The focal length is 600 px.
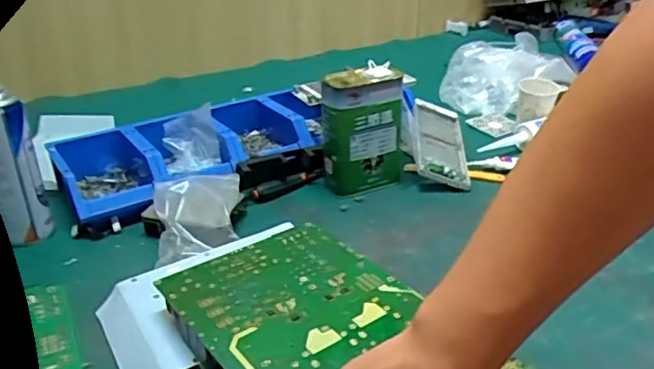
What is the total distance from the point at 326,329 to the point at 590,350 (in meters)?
0.287

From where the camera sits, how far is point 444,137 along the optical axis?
3.374 feet

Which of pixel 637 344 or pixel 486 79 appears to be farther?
pixel 486 79

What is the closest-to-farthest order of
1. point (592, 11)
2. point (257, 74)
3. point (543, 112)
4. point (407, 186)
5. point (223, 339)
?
point (223, 339)
point (407, 186)
point (543, 112)
point (257, 74)
point (592, 11)

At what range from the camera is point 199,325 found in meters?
0.543

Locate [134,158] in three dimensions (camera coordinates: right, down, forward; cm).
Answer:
(-31.1, -4.1, 96.7)

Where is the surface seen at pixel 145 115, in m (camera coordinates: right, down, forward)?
(-0.410, -0.156, 1.356)

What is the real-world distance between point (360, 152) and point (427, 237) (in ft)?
0.552

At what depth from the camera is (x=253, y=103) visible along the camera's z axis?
41.17 inches

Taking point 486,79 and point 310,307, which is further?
point 486,79

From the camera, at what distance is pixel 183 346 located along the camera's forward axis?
1.882 feet

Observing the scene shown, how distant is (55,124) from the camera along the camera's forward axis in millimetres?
1116

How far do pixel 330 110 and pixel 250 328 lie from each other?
0.388 m

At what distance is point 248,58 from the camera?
2.040 meters

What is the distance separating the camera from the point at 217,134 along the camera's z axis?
0.919 meters

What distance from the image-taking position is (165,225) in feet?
2.578

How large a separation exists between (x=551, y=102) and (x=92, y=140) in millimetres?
781

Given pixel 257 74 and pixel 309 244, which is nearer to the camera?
pixel 309 244

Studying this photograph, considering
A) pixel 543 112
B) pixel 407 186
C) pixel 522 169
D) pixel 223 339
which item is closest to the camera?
pixel 522 169

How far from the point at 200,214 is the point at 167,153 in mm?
223

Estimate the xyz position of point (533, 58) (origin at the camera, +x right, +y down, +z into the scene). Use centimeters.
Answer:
(45.0, -27.4, 130.5)

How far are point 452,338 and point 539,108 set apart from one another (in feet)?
2.638

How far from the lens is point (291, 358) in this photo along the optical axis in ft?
1.667
